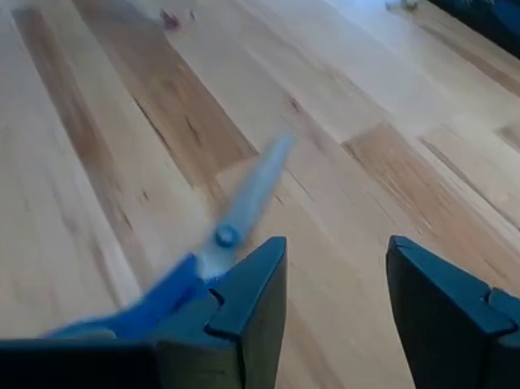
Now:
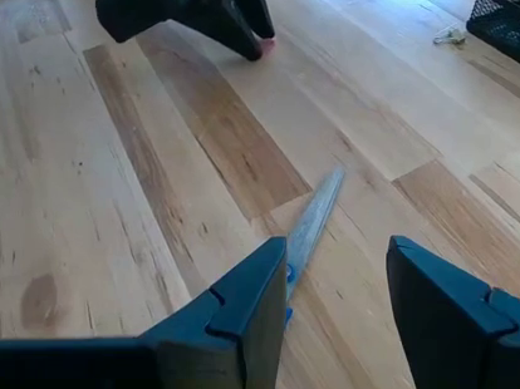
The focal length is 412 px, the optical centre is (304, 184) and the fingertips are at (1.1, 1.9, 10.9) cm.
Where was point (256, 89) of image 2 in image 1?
[203, 53]
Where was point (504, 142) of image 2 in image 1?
[453, 104]
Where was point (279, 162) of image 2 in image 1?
[224, 126]
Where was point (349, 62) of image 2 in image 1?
[300, 24]
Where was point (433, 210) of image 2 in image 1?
[381, 171]
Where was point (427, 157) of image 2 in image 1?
[377, 119]
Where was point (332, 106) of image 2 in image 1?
[280, 69]
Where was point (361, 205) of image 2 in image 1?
[309, 168]
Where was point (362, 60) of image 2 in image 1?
[313, 23]
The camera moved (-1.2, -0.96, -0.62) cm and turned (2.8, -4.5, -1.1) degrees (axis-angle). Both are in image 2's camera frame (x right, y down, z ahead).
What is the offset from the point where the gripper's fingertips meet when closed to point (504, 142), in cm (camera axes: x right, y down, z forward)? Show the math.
Match in image 1: (453, 104)
Lens distortion: small
Corrected for the turn = (453, 104) rotated by (-2.8, 4.5, 1.1) degrees = (491, 126)
Shift in y = 126 - 142 = -16 px
Pixels from centre = 126 - 184 = -58 px
Depth = (focal length * move down - pixels from centre * move ahead) / shift = (412 * (-0.96) - (-58) * (-0.62)) / (-16) = (-395.52 - 35.96) / (-16) = -431.48 / (-16) = 27.0 cm
Right of the camera = (x - centre x) * depth / focal length = (504 - 304) * 27.0 / 412 = 13.1 cm
Down from the camera = (y - centre y) * depth / focal length = (142 - 184) * 27.0 / 412 = -2.8 cm
From the fingertips = (right, down, depth) - fingertips = (13.1, -2.8, 27.0) - (1.1, 1.9, 10.9) = (12.0, -4.7, 16.1) cm
Between the fingers? no
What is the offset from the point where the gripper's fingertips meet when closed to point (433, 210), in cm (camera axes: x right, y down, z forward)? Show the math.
Match in image 1: (381, 171)
Lens distortion: small
Corrected for the turn = (381, 171) rotated by (-2.8, 4.5, 1.1) degrees = (415, 193)
Shift in x = 415 - 433 = -18 px
Pixels from centre = 415 - 304 = 111 px
Depth = (focal length * move right - pixels from centre * move ahead) / shift = (412 * (-1.2) - 111 * (-0.62)) / (-18) = (-494.4 - (-68.82)) / (-18) = -425.58 / (-18) = 23.6 cm
Right of the camera = (x - centre x) * depth / focal length = (433 - 304) * 23.6 / 412 = 7.4 cm
Down from the camera = (y - centre y) * depth / focal length = (210 - 184) * 23.6 / 412 = 1.5 cm
From the fingertips = (right, down, depth) - fingertips = (7.4, 1.5, 23.6) - (1.1, 1.9, 10.9) = (6.3, -0.4, 12.7) cm
Between the fingers? no
